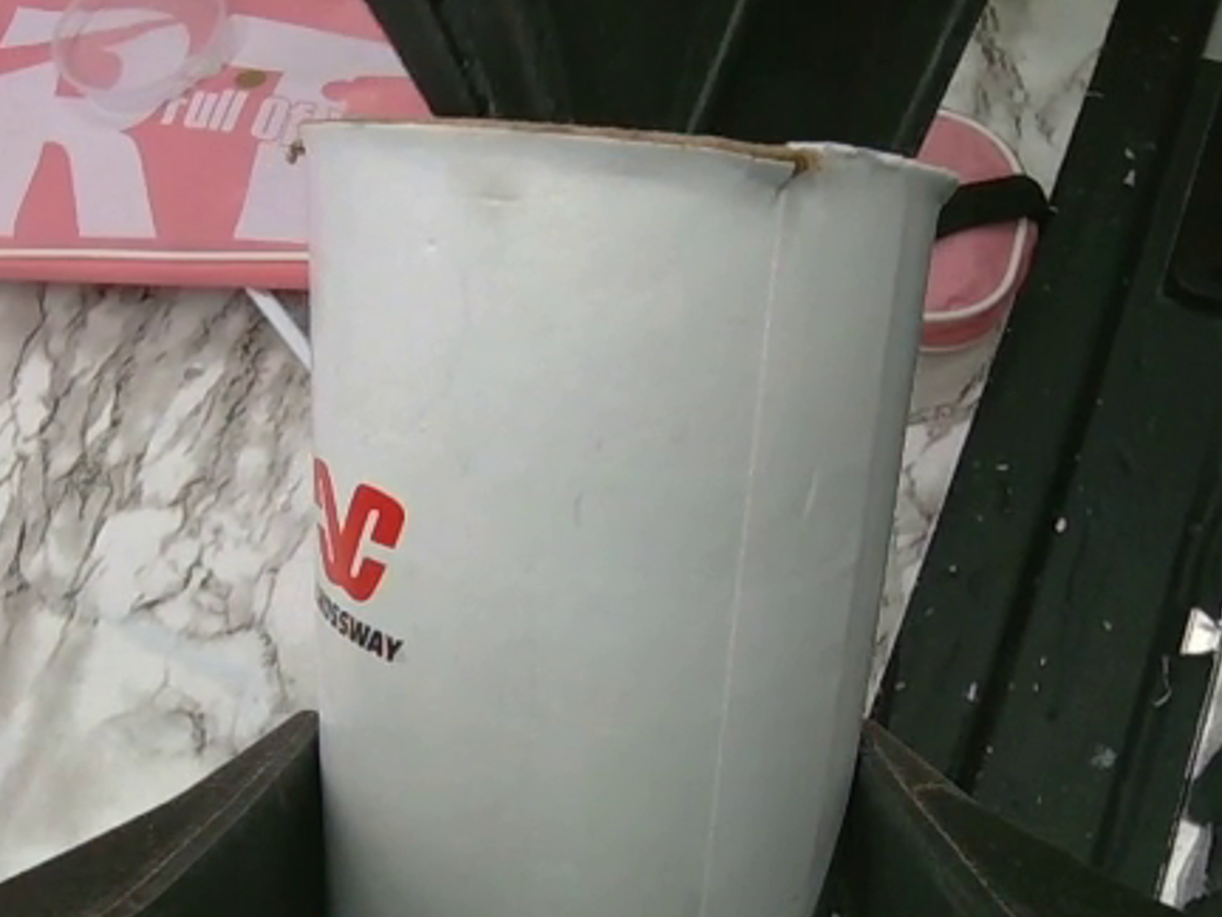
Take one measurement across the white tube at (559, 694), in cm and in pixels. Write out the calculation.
Actual size ≈ 5.6 cm
Edge pixels: (321, 694), (861, 694)
Apparent size = 861 - 321 = 540 px
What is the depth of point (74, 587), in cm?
39.0
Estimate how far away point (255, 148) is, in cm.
39.4
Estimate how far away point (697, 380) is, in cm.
9.0
